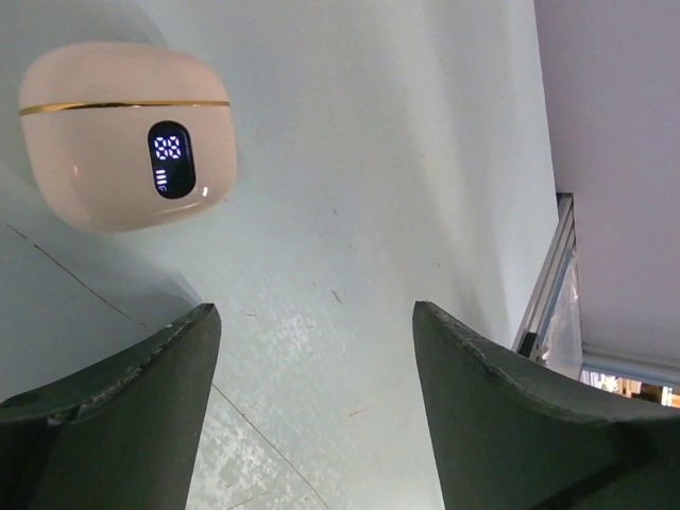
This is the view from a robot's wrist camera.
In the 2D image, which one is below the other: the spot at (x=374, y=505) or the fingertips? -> The spot at (x=374, y=505) appears below the fingertips in the 2D image.
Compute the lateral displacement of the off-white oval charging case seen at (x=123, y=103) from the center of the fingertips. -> Centering the tool tip on the off-white oval charging case seen at (x=123, y=103) calls for a sideways translation of 41 mm to the left.
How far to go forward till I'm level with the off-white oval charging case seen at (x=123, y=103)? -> To be level with the off-white oval charging case seen at (x=123, y=103), the gripper must still advance 9 mm.
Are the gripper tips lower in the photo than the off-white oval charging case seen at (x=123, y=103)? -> Yes.
